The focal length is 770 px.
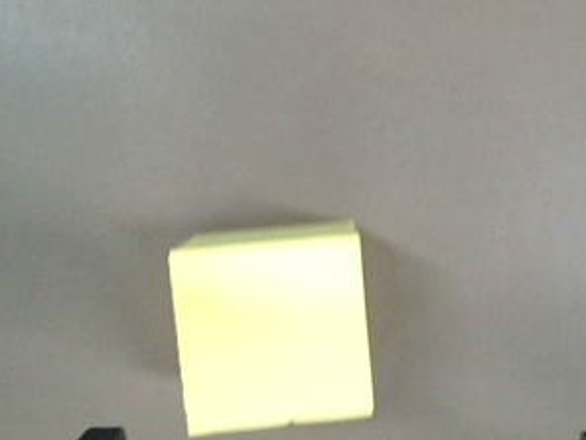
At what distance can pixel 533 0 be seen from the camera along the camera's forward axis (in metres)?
0.301

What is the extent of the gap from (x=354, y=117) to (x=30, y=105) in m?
0.127

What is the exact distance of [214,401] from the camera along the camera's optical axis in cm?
26.0

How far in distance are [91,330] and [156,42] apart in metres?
0.118

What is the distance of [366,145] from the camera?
0.309 metres

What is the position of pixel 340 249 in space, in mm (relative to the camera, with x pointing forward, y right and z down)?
(254, 16, 10)

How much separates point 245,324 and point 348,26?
128 mm

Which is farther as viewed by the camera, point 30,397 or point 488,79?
point 30,397

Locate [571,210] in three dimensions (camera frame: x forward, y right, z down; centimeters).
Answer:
(30.7, 11.6, -0.4)

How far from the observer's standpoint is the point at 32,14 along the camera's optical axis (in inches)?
12.27

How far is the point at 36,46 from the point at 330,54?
0.377 ft

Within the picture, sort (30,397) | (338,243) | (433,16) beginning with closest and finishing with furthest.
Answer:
(338,243)
(433,16)
(30,397)

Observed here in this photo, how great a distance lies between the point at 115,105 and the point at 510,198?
16.3 centimetres

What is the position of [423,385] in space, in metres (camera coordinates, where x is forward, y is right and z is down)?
(0.316, 0.054, 0.069)

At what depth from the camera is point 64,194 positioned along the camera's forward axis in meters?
0.317

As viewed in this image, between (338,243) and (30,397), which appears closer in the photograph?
(338,243)

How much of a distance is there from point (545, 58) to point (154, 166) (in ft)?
0.540

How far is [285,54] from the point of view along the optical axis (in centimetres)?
30.8

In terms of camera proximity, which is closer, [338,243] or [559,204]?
[338,243]

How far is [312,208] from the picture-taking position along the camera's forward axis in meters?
0.313

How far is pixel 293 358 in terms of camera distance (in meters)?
0.258

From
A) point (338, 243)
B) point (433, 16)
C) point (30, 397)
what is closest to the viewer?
point (338, 243)

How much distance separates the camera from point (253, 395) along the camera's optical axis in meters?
0.259
